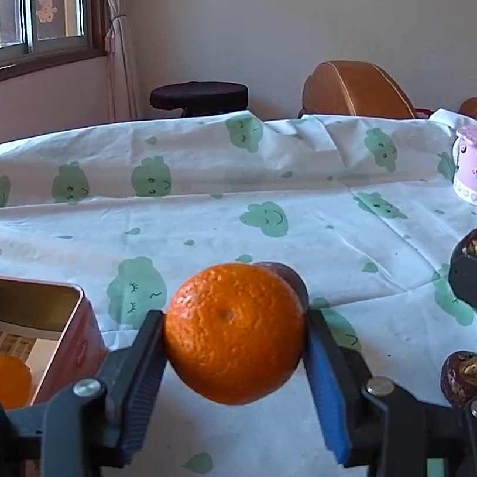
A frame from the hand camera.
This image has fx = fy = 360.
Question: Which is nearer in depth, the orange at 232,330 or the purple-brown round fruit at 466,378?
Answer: orange

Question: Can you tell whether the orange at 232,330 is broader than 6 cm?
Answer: no

